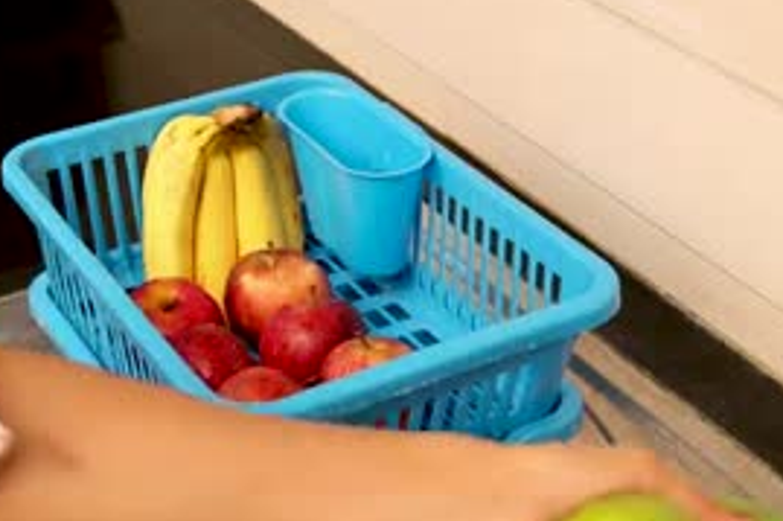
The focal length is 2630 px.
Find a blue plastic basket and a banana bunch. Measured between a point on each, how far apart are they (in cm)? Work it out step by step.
Blue plastic basket: at (440, 301), depth ≈ 190.5 cm
Banana bunch: at (216, 196), depth ≈ 187.0 cm
Offset across the image ≈ 17.6 cm
Depth offset = 190.5 - 187.0 = 3.5 cm
Distance = √(offset across the image² + depth offset²) = √(17.6² + 3.5²) = 17.9 cm
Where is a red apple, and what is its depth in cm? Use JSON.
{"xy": [272, 286], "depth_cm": 181.4}
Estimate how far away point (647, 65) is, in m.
1.81
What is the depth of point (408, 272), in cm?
193.2
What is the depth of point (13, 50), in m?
2.40
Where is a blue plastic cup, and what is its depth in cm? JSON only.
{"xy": [359, 176], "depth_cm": 185.9}
